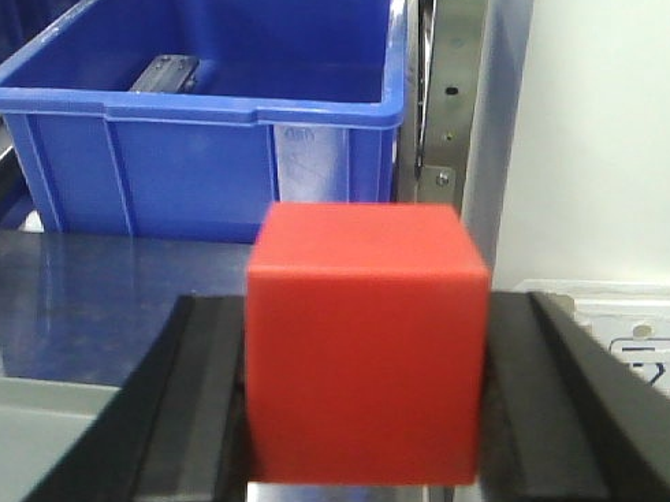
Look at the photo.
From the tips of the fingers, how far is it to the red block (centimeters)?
4 cm
